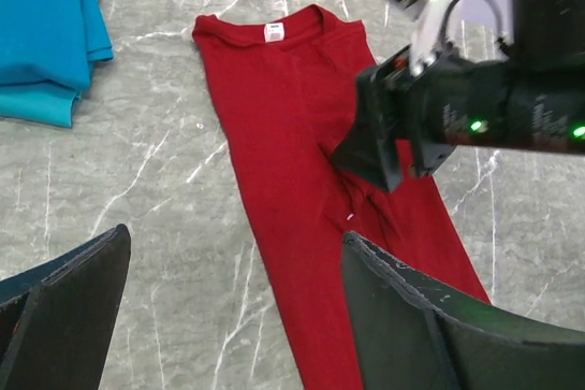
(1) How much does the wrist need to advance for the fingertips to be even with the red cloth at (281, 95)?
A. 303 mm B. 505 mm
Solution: A
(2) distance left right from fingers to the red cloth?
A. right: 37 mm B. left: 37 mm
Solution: A
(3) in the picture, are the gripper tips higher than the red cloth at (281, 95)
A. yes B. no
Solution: B
